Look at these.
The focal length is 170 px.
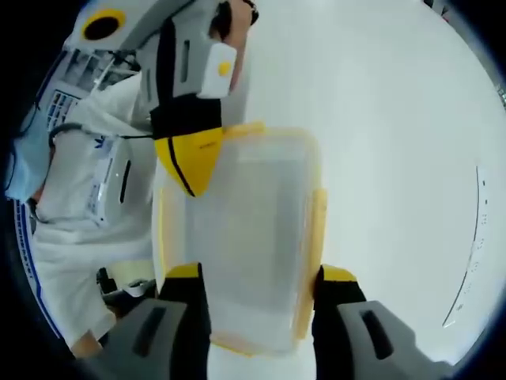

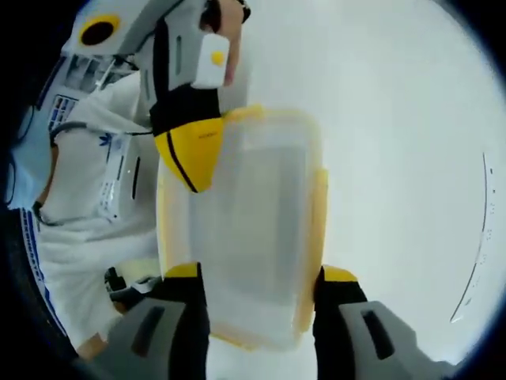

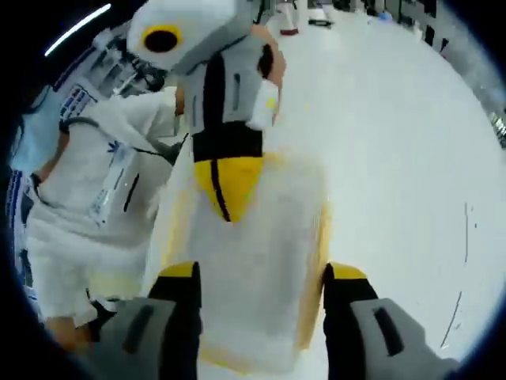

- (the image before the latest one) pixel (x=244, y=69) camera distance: 0.21 m
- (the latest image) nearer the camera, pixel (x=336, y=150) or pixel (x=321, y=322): pixel (x=321, y=322)
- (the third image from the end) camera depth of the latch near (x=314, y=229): 0.10 m
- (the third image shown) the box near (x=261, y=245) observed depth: 0.20 m
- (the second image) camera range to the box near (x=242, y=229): 0.20 m
